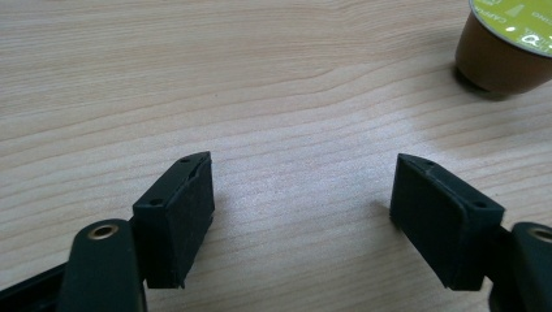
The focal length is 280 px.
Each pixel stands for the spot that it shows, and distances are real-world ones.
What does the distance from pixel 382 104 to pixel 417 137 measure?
0.86 inches

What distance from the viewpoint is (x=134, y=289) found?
4.7cm

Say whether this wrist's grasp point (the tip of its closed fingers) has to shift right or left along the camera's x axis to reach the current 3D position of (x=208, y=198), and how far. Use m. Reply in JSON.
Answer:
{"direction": "left", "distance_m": 0.031}

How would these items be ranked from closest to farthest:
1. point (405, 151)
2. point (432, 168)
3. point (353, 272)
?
1. point (432, 168)
2. point (353, 272)
3. point (405, 151)

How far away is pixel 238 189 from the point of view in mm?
111

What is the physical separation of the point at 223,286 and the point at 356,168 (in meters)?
0.067

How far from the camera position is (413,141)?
0.123 metres

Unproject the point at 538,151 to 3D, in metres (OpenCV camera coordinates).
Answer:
(0.113, -0.002, 0.121)

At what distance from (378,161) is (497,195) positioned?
0.048 meters

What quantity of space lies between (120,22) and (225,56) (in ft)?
0.224

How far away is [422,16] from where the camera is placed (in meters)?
0.166

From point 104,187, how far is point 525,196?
0.165 m

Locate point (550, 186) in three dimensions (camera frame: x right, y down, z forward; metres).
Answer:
(0.110, 0.012, 0.112)

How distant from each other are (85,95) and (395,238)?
0.491 feet

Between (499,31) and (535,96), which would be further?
(535,96)

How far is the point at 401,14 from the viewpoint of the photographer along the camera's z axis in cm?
16.6

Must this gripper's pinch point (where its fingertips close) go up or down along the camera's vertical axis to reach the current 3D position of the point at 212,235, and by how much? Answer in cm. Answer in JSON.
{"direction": "down", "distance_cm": 2.1}

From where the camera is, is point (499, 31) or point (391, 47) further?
point (391, 47)

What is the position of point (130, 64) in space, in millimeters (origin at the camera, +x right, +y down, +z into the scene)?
(-74, -47, 144)

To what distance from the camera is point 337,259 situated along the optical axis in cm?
9.9

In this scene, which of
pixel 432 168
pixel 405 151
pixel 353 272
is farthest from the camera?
pixel 405 151

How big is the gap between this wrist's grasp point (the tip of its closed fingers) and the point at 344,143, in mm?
25

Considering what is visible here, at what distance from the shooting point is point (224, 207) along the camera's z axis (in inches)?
4.24

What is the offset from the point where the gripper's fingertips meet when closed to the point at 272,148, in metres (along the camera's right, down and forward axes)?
(-0.011, -0.011, 0.007)

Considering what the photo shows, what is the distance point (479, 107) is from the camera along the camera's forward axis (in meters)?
0.133

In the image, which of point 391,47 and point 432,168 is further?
point 391,47

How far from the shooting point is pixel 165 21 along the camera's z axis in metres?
0.161
